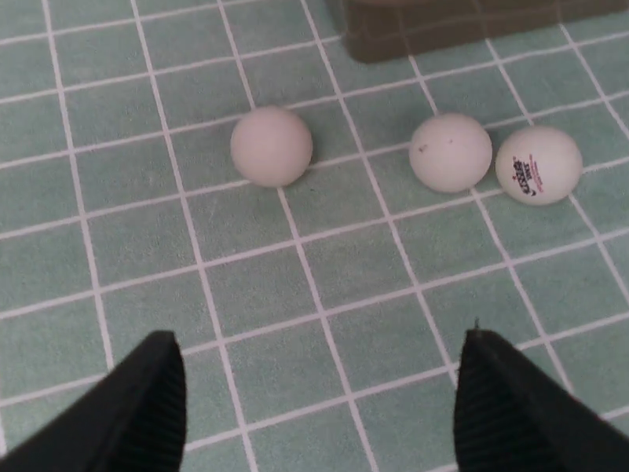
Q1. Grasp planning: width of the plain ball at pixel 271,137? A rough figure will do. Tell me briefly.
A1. Probably around 4 cm.

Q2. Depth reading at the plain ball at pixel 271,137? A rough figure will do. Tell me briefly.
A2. Approximately 33 cm.

